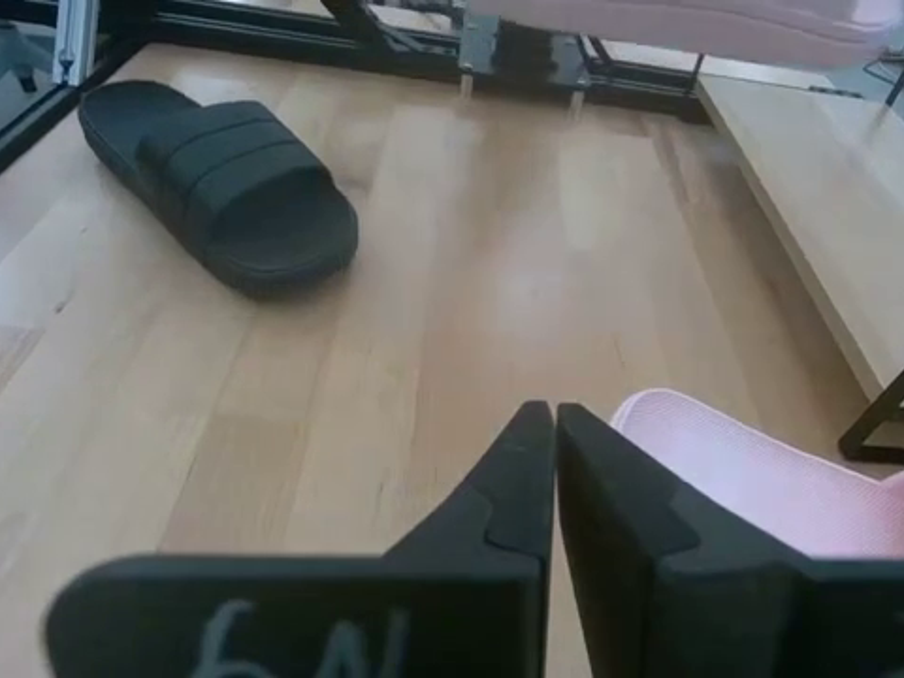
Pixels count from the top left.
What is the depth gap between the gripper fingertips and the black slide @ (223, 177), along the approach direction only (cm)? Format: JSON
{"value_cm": 24.7}
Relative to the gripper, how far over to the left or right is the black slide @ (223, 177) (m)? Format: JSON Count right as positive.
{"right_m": -0.166}
